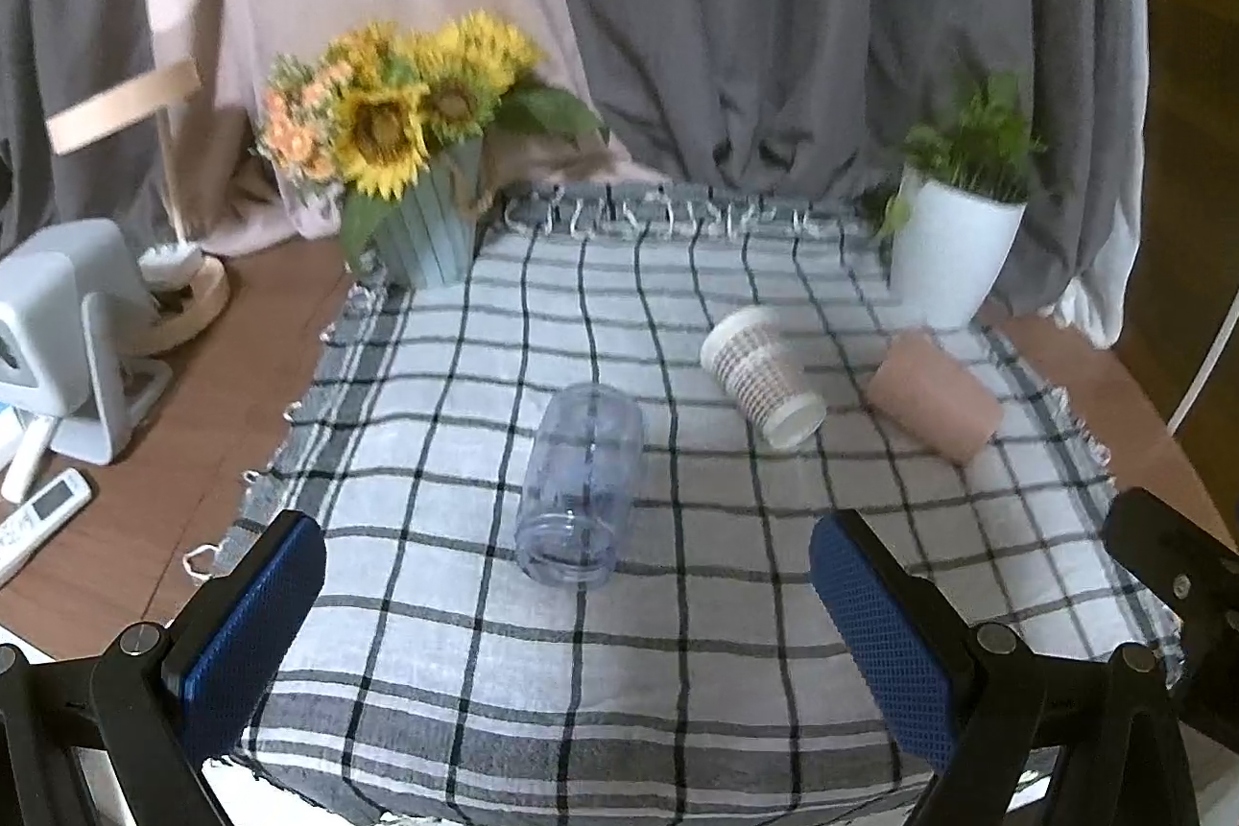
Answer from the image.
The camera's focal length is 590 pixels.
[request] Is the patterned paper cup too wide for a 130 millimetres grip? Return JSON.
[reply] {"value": false}
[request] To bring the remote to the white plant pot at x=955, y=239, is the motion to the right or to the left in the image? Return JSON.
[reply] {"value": "right"}
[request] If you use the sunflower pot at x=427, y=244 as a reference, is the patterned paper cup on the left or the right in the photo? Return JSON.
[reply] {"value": "right"}
